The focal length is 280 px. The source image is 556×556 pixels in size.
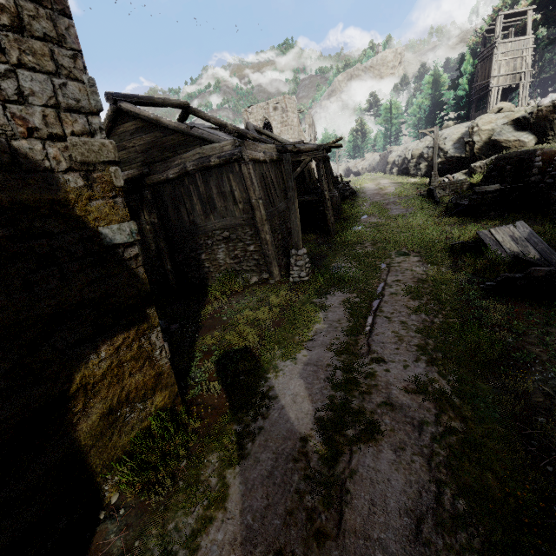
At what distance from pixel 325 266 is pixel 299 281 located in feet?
5.18

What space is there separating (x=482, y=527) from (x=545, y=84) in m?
70.1

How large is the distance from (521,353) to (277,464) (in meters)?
5.63

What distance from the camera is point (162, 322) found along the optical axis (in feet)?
32.9

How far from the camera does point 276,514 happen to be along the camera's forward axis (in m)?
3.97

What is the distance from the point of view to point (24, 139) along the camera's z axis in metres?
3.59

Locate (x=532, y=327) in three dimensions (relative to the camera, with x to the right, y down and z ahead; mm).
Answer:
(6062, 1188, 6609)

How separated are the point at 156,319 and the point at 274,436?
3.13 metres

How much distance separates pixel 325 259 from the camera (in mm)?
12922

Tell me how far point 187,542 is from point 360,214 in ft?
60.6

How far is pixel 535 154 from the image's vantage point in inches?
583

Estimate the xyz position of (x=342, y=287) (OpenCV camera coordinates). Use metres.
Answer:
(2.22, 0.31, 9.52)

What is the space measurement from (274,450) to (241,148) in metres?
9.94

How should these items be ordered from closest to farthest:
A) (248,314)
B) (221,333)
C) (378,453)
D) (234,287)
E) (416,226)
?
(378,453)
(221,333)
(248,314)
(234,287)
(416,226)

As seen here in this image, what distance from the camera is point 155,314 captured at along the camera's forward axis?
545 centimetres

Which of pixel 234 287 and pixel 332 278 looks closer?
pixel 332 278

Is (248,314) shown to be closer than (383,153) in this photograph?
Yes

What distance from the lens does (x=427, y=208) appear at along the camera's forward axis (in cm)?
1806

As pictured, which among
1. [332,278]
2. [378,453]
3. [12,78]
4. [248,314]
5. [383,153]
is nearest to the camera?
[12,78]

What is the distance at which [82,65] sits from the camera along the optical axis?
4164mm

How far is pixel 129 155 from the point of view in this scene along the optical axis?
39.7 feet

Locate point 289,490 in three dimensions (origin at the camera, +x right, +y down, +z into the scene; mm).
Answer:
(178, 3232, 4230)

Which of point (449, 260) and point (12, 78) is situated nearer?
point (12, 78)
